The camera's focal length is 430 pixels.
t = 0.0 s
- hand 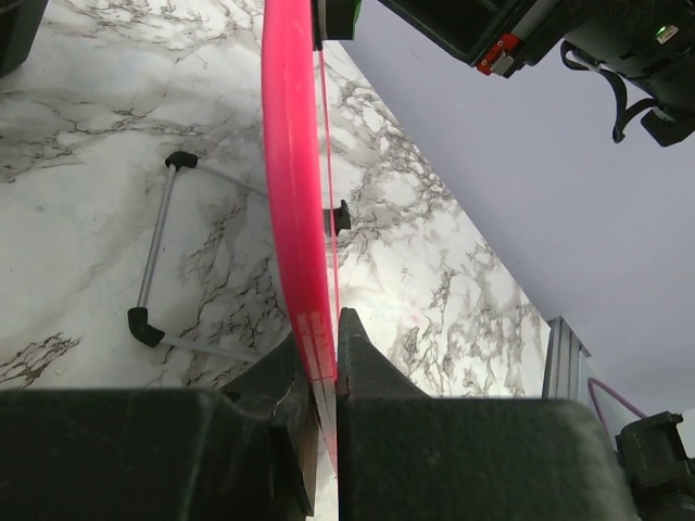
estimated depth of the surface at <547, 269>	69.7 centimeters.
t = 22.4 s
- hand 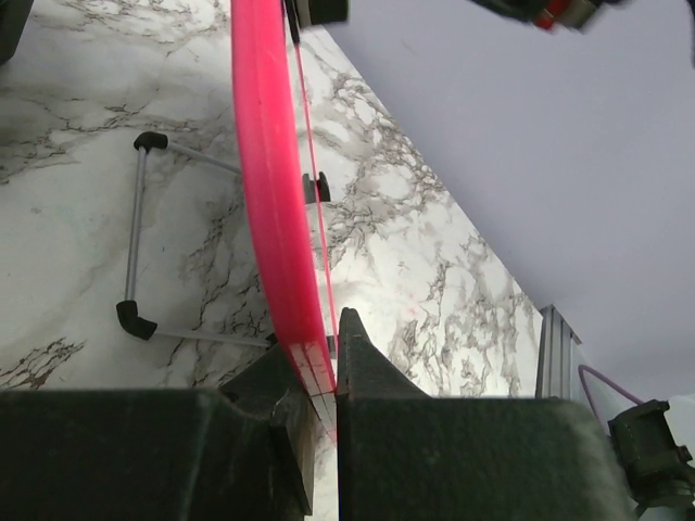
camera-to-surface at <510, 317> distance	61.7 centimeters.
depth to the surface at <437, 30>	60.3 centimeters.
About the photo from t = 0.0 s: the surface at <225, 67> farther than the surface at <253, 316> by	11.3 centimeters.
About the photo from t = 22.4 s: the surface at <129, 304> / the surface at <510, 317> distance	52.0 centimeters.
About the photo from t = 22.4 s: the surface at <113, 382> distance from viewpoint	22.3 centimeters.
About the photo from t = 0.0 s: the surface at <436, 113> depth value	66.0 centimeters.
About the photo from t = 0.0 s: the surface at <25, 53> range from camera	26.6 centimeters.
